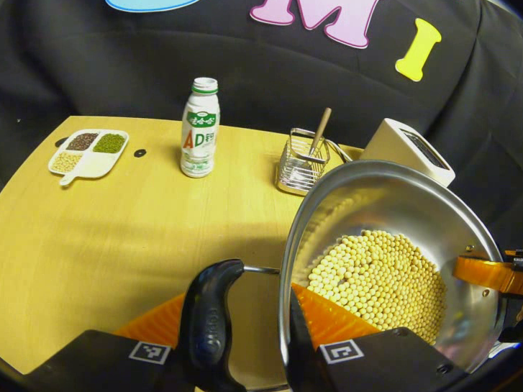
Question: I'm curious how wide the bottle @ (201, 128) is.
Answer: approx. 6.0 centimetres

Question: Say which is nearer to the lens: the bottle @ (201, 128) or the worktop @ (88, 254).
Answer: the worktop

